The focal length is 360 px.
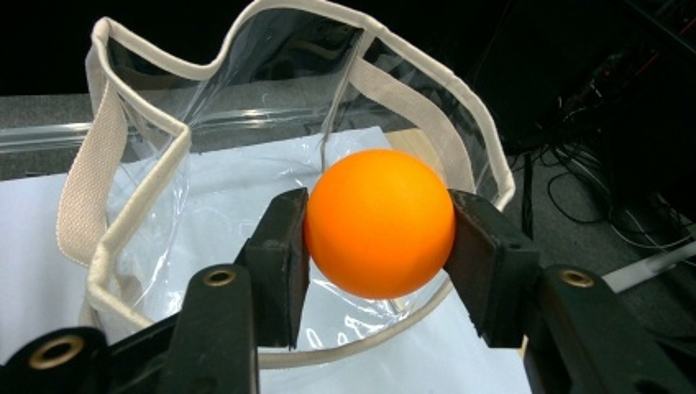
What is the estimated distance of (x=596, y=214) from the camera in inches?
58.46

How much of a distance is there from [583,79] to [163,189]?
176.6cm

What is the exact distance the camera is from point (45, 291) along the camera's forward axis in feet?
0.969

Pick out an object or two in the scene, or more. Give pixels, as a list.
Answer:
- orange ball [378, 222]

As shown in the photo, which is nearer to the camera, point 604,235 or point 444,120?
point 444,120

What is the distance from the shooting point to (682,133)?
1.199m

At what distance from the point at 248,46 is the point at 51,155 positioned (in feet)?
3.784

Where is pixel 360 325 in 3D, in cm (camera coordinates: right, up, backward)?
(1.2, -12.5, -34.2)

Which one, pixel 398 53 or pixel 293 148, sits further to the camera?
pixel 293 148

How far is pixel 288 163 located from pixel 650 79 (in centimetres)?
165.2

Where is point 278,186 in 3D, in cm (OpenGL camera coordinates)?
(-7.9, 1.1, -41.1)

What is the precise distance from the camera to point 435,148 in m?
0.293

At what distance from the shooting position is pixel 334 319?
341 millimetres

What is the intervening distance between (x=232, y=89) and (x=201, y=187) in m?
0.128

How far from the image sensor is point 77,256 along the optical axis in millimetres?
177

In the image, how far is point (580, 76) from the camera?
146.6 cm

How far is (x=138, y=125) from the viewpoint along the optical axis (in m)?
0.205

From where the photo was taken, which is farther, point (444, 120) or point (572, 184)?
point (572, 184)
